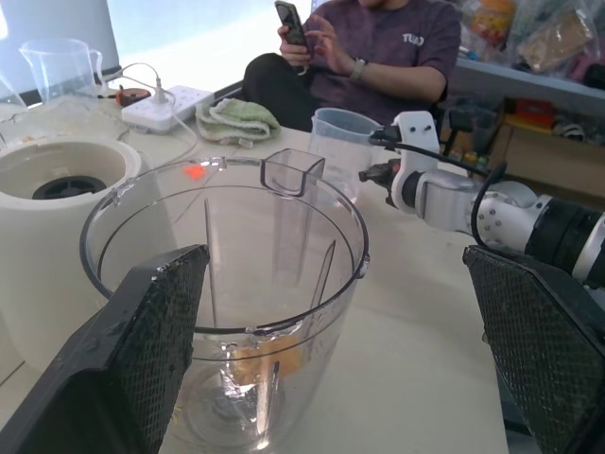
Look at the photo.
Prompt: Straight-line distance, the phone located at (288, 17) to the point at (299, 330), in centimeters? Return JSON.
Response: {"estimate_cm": 85.9}

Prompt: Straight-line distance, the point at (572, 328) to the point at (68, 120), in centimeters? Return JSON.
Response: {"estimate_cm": 70.5}

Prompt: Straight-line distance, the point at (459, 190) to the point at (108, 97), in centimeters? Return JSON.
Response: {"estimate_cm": 67.0}

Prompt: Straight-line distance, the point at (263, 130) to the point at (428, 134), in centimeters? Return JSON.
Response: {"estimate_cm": 32.8}

